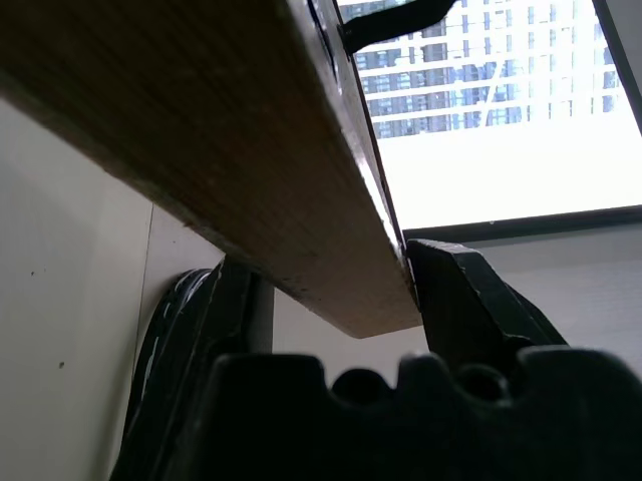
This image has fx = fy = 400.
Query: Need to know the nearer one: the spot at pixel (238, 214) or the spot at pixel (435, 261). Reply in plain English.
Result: Going with the spot at pixel (238, 214).
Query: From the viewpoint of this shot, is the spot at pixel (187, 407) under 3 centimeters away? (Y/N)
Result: N
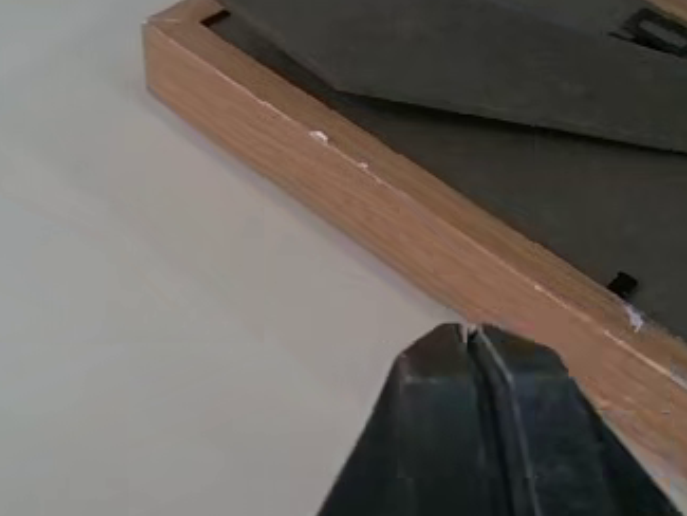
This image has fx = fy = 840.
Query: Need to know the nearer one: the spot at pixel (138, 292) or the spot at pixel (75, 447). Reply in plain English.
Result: Going with the spot at pixel (75, 447).
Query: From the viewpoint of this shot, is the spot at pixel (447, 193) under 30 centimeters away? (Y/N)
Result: Y
